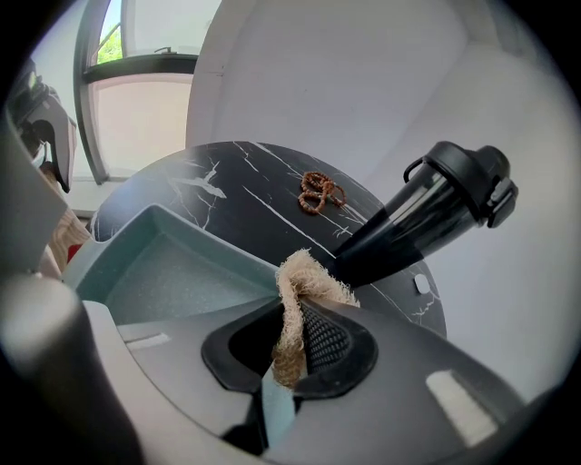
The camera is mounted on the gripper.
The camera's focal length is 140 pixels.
The image puts pixel x=229, y=135 at a depth of forty-eight centimetres.
The image puts pixel x=195, y=191 at a depth of sixteen centimetres.
Pixel x=285, y=113 and pixel x=229, y=135 sit about twenty-five centimetres from each other.
Of pixel x=314, y=290 and pixel x=372, y=221, the one farther from the camera is pixel x=372, y=221.
Relative to the camera, pixel x=285, y=113 sits at a depth of forty-seven centimetres.
From where the picture was taken, pixel x=170, y=183 is about fifteen centimetres away.
The vector from pixel x=372, y=221 to pixel x=195, y=191 has a length of twenty-three centimetres.
The real-world distance between pixel x=389, y=226 and pixel x=170, y=183 is approximately twenty-eight centimetres.
